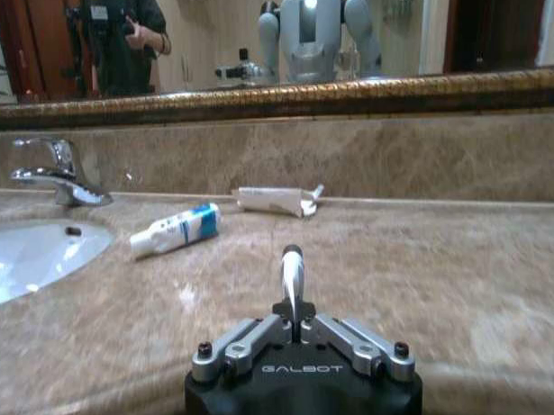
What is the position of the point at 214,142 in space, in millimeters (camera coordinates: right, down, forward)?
(-140, -109, 660)

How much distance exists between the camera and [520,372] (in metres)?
0.249

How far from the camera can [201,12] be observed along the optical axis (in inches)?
100.86

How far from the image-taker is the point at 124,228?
0.557 m

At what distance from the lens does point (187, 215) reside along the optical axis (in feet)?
1.548

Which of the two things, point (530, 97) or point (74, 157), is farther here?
point (74, 157)

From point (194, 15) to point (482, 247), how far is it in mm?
2616

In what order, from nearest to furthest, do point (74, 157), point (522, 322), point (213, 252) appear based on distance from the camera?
point (522, 322), point (213, 252), point (74, 157)

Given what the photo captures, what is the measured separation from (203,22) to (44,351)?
2677 millimetres

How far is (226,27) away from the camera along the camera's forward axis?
8.649 feet

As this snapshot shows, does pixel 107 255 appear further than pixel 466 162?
No

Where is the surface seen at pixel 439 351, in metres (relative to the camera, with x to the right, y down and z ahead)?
(0.151, 0.101, 0.270)

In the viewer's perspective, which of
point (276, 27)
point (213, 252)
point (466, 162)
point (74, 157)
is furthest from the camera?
point (276, 27)

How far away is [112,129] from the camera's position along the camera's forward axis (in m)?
0.716

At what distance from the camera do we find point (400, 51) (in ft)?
6.719

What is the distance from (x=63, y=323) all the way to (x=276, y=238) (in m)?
0.292

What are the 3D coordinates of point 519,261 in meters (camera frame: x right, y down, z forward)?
(0.320, 0.054, 0.385)

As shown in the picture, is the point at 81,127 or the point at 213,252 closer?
the point at 213,252

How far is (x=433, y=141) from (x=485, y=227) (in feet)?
0.496

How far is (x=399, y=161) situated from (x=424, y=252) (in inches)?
7.87

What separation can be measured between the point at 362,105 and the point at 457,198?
0.230 meters

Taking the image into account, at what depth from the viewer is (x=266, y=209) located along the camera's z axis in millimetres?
571

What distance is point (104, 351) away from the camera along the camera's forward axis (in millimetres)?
291
